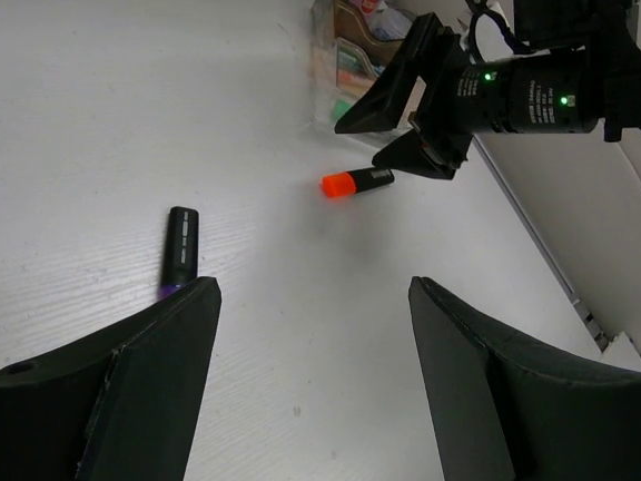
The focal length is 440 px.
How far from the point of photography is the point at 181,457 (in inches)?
4.45

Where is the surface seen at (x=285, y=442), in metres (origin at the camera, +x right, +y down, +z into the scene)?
(-0.027, 0.156, 0.336)

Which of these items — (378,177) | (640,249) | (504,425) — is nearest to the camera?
(504,425)

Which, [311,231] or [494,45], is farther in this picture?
[311,231]

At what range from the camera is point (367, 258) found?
46.2 centimetres

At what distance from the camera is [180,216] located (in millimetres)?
362

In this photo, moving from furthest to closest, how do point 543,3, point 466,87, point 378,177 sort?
point 378,177 → point 466,87 → point 543,3

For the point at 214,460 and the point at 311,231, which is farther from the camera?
the point at 311,231

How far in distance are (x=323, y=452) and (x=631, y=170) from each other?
1.836 ft

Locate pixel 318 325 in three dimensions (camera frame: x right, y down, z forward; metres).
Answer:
(-0.001, 0.077, 0.397)

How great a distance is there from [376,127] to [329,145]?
14.7 centimetres

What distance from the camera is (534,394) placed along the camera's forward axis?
0.192 ft

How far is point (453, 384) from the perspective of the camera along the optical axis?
0.318 ft

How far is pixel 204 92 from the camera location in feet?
1.474

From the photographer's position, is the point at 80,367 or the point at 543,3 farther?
the point at 543,3

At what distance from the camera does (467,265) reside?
0.541 m

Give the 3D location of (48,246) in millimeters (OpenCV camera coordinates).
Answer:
(-195, 4, 314)

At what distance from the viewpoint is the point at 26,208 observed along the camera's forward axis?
31.7 centimetres

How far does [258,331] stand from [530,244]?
17.97 inches

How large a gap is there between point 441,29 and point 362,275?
0.237 m

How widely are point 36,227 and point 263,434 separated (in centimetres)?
22.5

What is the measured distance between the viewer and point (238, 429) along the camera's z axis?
32.4 centimetres

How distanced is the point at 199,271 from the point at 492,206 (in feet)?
1.468
